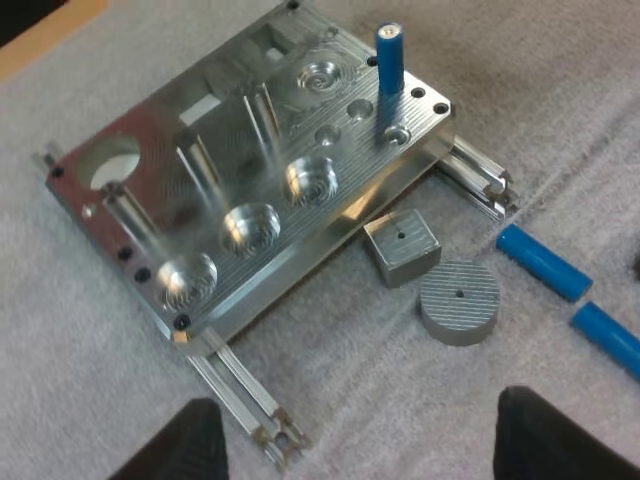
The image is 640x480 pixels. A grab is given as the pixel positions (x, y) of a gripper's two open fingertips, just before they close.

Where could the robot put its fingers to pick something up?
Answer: [[173, 181], [226, 154]]

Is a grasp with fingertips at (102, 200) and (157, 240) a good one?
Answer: Yes

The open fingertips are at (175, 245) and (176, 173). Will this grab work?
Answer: No

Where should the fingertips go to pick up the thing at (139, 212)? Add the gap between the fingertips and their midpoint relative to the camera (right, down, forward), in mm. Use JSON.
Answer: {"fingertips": [[130, 252], [134, 184]], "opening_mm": 52, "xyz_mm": [-129, -22, 393]}

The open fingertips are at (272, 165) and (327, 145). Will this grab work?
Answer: No

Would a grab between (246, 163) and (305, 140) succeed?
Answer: No

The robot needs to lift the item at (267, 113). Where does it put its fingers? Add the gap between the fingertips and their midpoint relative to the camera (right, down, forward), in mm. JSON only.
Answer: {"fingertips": [[237, 129], [290, 110]], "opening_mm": 39, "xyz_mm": [-47, -90, 417]}

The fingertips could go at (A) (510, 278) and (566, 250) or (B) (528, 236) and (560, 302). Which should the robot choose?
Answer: A

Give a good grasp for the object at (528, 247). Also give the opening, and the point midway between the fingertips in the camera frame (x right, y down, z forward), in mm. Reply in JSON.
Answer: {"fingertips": [[520, 284], [560, 247]], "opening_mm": 39, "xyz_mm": [139, 10, 408]}

